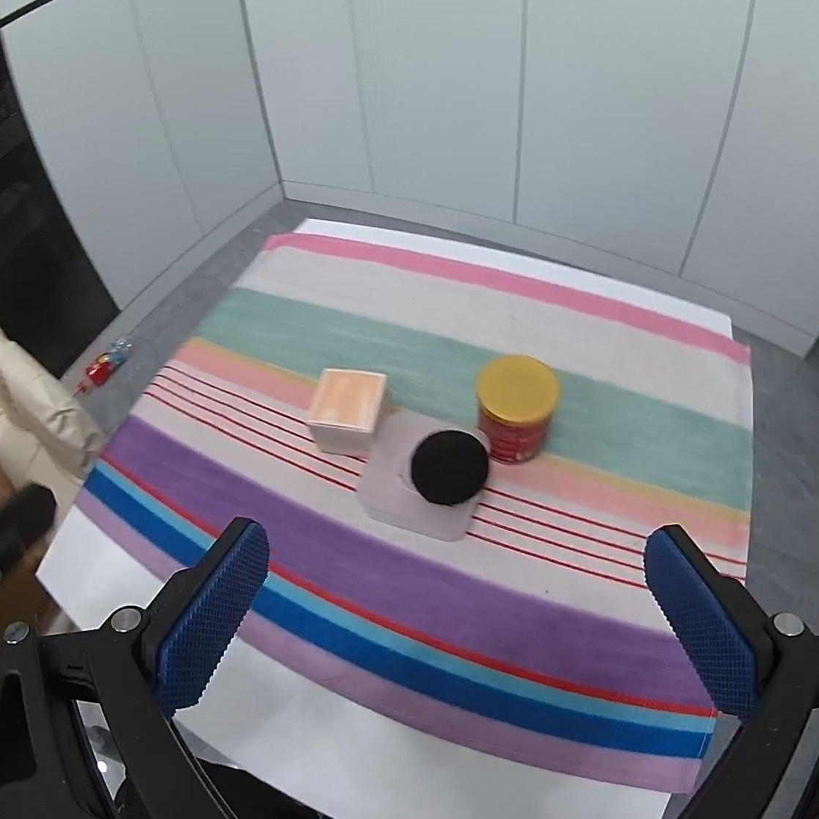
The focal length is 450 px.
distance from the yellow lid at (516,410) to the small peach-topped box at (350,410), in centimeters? 11.6 cm
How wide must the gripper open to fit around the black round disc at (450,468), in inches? 2.1 in
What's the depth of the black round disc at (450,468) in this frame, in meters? 0.294 m
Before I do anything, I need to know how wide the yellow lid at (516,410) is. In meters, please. 0.056 m
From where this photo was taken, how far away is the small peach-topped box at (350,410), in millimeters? 312 mm
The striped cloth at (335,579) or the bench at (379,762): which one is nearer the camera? the bench
